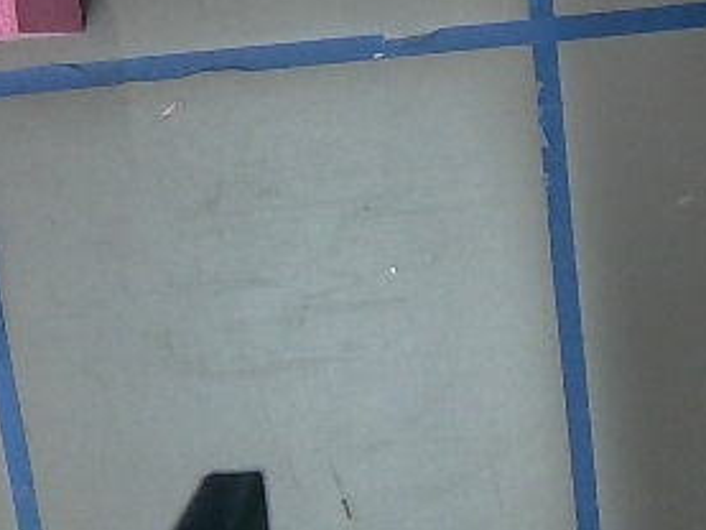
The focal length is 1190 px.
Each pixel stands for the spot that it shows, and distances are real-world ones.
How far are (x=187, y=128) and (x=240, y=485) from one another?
0.364 m

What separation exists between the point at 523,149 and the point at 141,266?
6.50 inches

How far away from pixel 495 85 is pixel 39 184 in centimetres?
19.1

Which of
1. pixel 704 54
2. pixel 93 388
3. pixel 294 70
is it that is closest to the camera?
pixel 704 54

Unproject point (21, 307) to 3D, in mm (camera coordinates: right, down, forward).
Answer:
(-135, 17, 524)

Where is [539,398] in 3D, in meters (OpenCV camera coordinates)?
(0.078, 0.056, 0.497)

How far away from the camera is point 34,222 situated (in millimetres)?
515

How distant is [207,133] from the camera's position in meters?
0.494

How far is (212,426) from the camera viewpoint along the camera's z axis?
1.715 ft

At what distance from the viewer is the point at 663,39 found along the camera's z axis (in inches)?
17.89

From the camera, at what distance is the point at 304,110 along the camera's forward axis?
0.485 metres

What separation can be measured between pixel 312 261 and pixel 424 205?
5.2cm

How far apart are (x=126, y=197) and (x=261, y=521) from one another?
1.233 ft

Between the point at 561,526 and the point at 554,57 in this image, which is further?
the point at 561,526

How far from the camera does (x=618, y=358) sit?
487 millimetres

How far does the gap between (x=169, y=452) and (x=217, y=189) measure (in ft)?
0.380

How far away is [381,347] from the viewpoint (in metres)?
0.503

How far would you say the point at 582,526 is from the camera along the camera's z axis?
50.6 centimetres

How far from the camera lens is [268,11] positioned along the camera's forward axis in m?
0.478

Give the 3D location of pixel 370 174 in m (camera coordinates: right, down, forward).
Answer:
(0.007, -0.037, 0.487)

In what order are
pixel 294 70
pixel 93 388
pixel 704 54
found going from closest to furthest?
pixel 704 54
pixel 294 70
pixel 93 388

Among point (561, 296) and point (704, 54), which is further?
point (561, 296)
